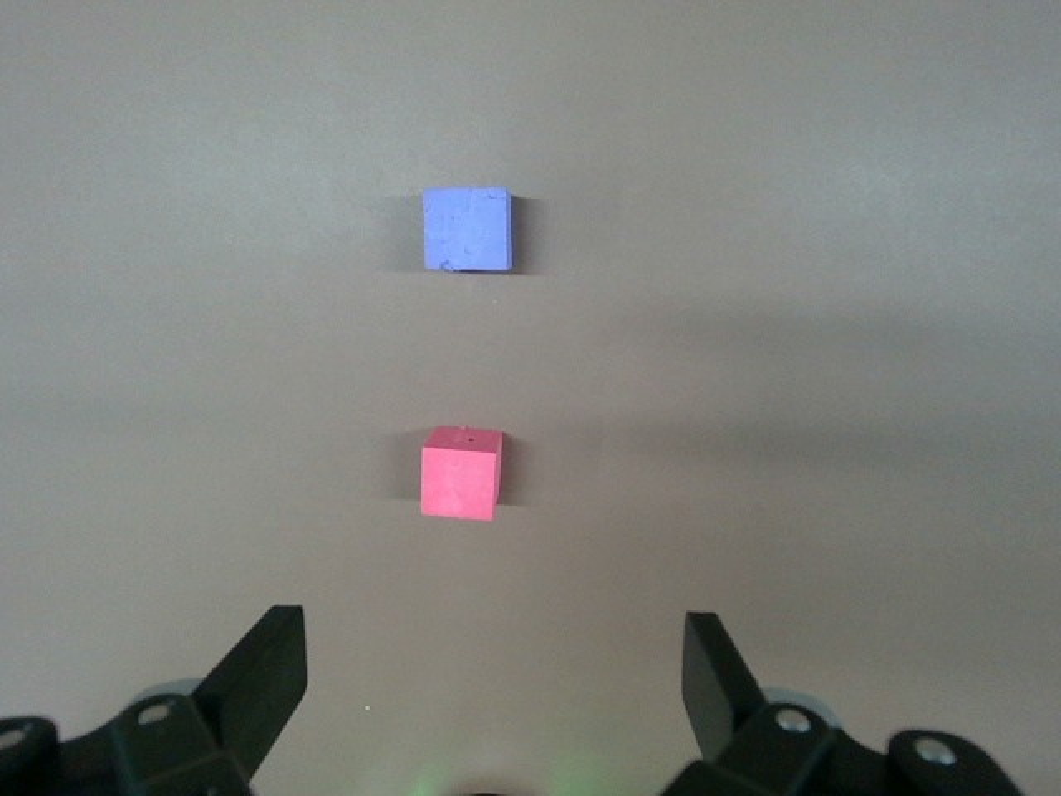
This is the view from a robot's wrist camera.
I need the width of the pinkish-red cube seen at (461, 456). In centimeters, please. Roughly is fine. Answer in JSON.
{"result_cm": 6}
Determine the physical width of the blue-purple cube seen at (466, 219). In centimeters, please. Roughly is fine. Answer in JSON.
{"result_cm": 6}
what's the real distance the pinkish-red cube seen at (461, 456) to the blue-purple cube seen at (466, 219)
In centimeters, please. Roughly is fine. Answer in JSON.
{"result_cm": 18}
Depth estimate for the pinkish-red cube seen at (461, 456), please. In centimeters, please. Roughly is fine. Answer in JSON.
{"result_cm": 52}
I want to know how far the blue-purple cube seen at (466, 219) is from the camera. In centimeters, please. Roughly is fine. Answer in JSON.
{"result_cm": 47}
